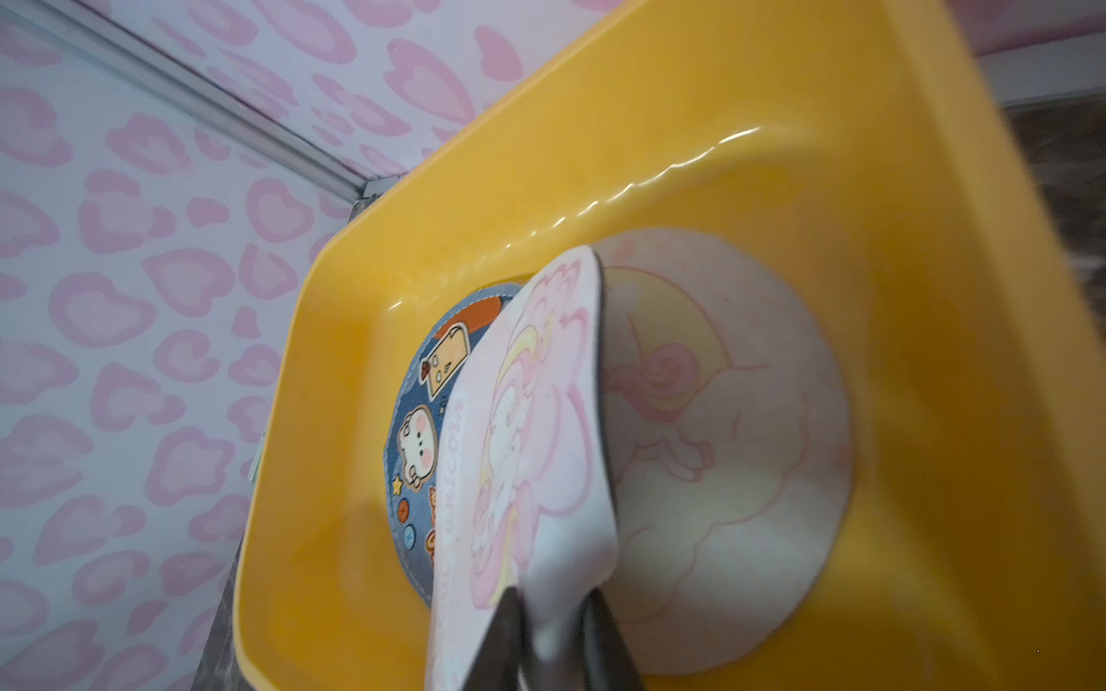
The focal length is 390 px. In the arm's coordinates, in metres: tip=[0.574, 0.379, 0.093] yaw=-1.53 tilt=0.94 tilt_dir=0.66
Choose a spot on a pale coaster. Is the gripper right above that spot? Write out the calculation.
Pale coaster: pixel (718, 448)
Spot straight below the gripper: (662, 528)
Error right in the image ~ 0.022 m
Error up in the image ~ 0.027 m
Image right, in the arm's axes = (cos(yaw), sin(yaw)) = (cos(-1.53), sin(-1.53)) = (0.041, -0.999)
Image up, in the arm's axes = (-sin(yaw), cos(yaw)) = (0.999, 0.041)
Move = error right * image right + error up * image up = 0.022 * (0.041, -0.999) + 0.027 * (0.999, 0.041) = (0.028, -0.021) m
Target = tip + move = (0.574, 0.379) + (0.028, -0.021) = (0.602, 0.358) m
Length of the move = sqrt(0.028**2 + (-0.021)**2) = 0.035 m
Lined up (within 0.02 m)? 0.035 >= 0.02, so no
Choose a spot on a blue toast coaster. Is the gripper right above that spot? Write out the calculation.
Blue toast coaster: pixel (425, 407)
Spot straight below the gripper: (662, 528)
Error right in the image ~ -0.163 m
Error up in the image ~ 0.053 m
Image right, in the arm's axes = (cos(yaw), sin(yaw)) = (cos(-1.53), sin(-1.53)) = (0.041, -0.999)
Image up, in the arm's axes = (-sin(yaw), cos(yaw)) = (0.999, 0.041)
Move = error right * image right + error up * image up = -0.163 * (0.041, -0.999) + 0.053 * (0.999, 0.041) = (0.046, 0.165) m
Target = tip + move = (0.574, 0.379) + (0.046, 0.165) = (0.620, 0.544) m
Length of the move = sqrt(0.046**2 + 0.165**2) = 0.171 m
Lined up (within 0.02 m)? 0.171 >= 0.02, so no
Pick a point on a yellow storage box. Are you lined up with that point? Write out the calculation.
Yellow storage box: pixel (598, 119)
Spot straight below the gripper: (662, 528)
Error right in the image ~ -0.007 m
Error up in the image ~ 0.160 m
Image right, in the arm's axes = (cos(yaw), sin(yaw)) = (cos(-1.53), sin(-1.53)) = (0.041, -0.999)
Image up, in the arm's axes = (-sin(yaw), cos(yaw)) = (0.999, 0.041)
Move = error right * image right + error up * image up = -0.007 * (0.041, -0.999) + 0.160 * (0.999, 0.041) = (0.160, 0.014) m
Target = tip + move = (0.574, 0.379) + (0.160, 0.014) = (0.734, 0.393) m
Length of the move = sqrt(0.160**2 + 0.014**2) = 0.161 m
Lined up (within 0.02 m)? 0.161 >= 0.02, so no
